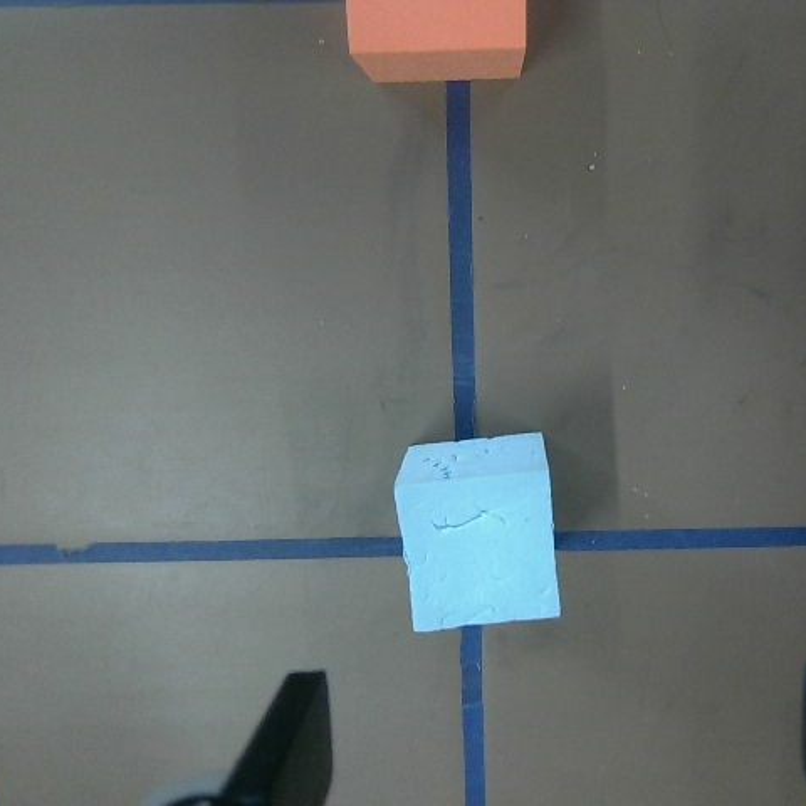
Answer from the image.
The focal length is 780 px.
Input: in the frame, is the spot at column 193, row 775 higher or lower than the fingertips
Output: Lower.
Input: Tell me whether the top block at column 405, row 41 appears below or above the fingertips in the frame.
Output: Above.
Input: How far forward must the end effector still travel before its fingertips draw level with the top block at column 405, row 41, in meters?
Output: 0.119 meters.
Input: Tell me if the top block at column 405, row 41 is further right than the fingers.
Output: No.
